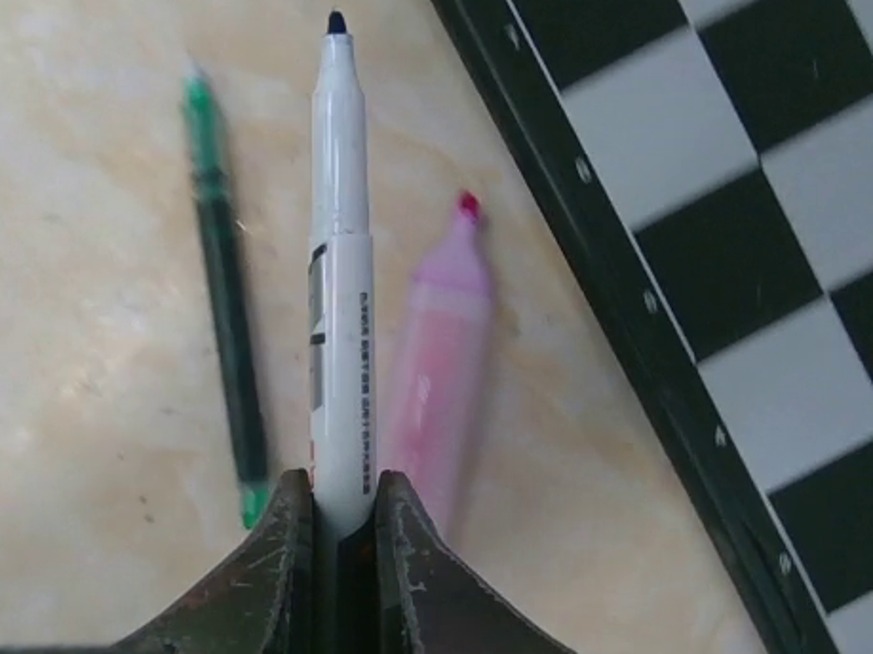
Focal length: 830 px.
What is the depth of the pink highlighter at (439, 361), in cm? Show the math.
Actual size ≈ 2.3 cm
Endpoints: (398, 353), (482, 370)
Size in pixels = √((482 − 398)² + (370 − 353)²) = 86 px
Distance = focal length × actual size ÷ size in pixels = 830 × 2.3 ÷ 86 = 22.2 cm
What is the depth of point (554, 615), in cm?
22.4
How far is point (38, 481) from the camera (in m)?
0.220
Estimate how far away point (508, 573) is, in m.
0.223
